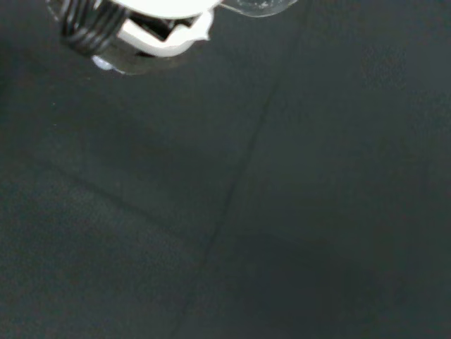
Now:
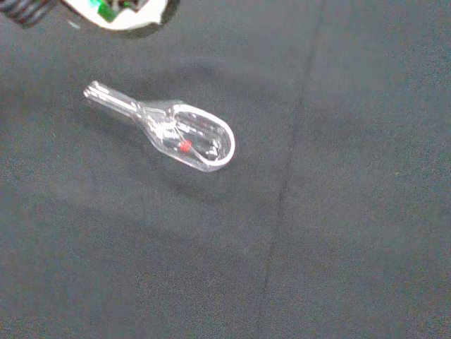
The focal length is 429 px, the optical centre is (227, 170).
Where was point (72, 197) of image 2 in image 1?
[64, 164]
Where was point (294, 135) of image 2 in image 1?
[252, 143]
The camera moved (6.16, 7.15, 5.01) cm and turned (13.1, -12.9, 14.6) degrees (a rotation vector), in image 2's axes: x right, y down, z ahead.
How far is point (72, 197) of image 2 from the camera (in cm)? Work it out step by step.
In image 1: (64, 164)
Lens distortion: small
With the camera's turn undone = (64, 164) rotated by (-13.1, 12.9, -14.6) degrees = (179, 289)
Shift in x = 179 - 72 = 107 px
Pixels from centre = 179 - 227 = -48 px
Depth = (focal length · move right - pixels from centre · move ahead) / shift = (429 · 6.16 - (-48) · 5.01) / 107 = (2642.64 - (-240.48)) / 107 = 2883.12 / 107 = 26.9 cm
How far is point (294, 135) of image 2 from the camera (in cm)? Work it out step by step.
In image 1: (252, 143)
Lens distortion: small
With the camera's turn undone = (252, 143) rotated by (-13.1, 12.9, -14.6) degrees = (357, 223)
Shift in y = 223 - 135 = 88 px
Pixels from centre = 223 - 170 = 53 px
Depth = (focal length · move down - pixels from centre · move ahead) / shift = (429 · 7.15 - 53 · 5.01) / 88 = (3067.35 - 265.53) / 88 = 2801.82 / 88 = 31.8 cm
